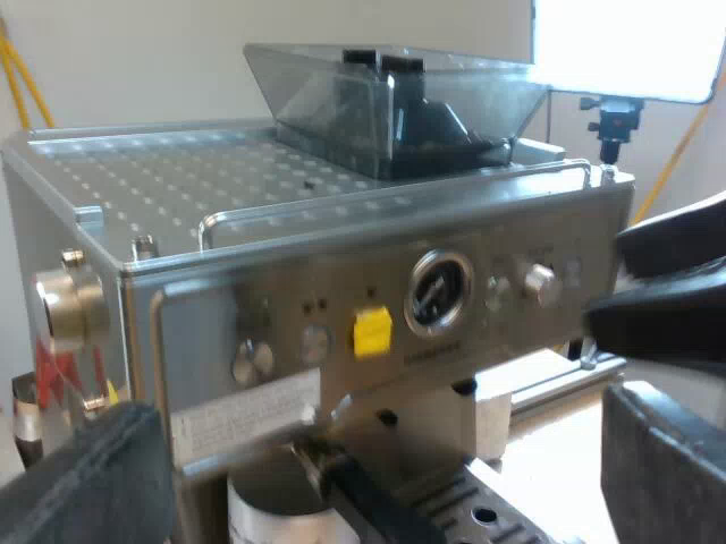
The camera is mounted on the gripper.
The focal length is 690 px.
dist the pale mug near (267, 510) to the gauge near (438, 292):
160 mm
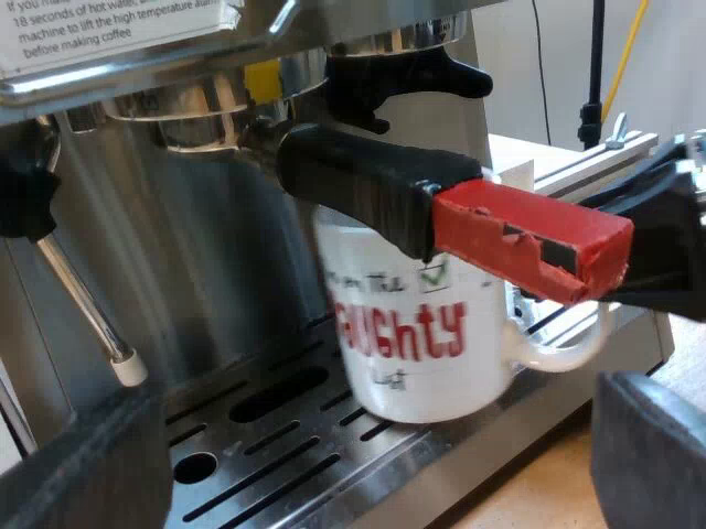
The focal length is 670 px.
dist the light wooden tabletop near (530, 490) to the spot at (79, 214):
248 mm
